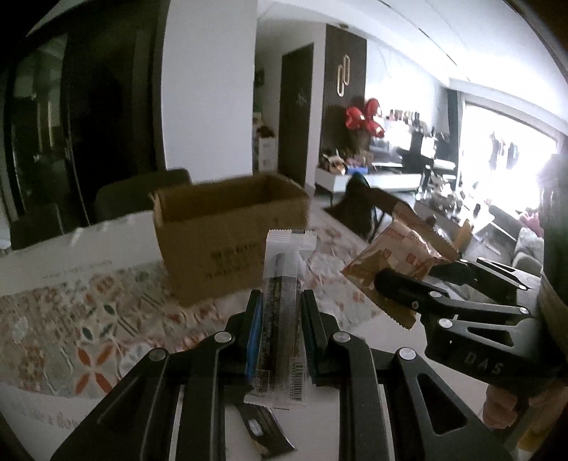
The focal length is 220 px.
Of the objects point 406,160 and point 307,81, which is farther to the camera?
point 406,160

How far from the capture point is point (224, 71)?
3.400ft

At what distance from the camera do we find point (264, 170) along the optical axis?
11.930 feet

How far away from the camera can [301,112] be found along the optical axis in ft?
8.780

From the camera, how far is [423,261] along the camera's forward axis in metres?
0.128

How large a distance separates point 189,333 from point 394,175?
319.0 cm

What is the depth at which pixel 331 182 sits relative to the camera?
2379 mm

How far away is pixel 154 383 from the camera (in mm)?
50

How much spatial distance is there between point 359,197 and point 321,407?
0.675 meters

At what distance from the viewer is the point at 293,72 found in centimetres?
252.1

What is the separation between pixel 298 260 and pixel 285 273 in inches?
0.48

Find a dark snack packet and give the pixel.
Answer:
(263, 429)

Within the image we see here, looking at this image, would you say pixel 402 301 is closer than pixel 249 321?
No

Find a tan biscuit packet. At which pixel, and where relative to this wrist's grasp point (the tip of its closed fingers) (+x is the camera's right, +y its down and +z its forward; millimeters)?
[398, 248], offset (83, -29, 9)

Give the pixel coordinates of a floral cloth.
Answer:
[89, 337]

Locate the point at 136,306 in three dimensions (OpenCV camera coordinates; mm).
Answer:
(-253, 114, 307)

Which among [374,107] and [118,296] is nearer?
[118,296]

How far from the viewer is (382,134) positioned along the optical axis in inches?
88.41

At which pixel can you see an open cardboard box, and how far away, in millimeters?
(227, 227), 284 millimeters

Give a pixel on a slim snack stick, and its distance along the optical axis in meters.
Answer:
(284, 284), 0.115 meters

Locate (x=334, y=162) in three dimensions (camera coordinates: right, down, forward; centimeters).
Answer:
(60.5, -89.2, 230.6)

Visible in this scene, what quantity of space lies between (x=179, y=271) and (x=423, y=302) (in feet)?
0.944
